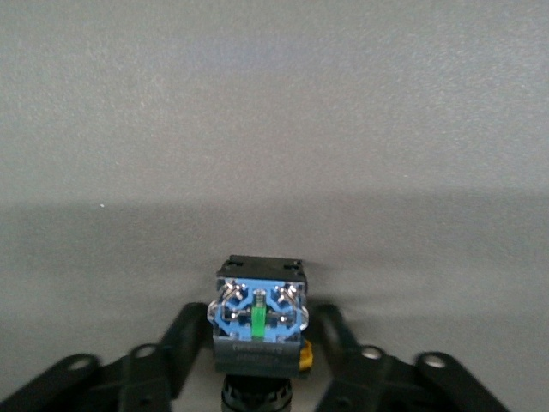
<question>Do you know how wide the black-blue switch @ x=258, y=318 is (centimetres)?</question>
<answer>3.8 centimeters</answer>
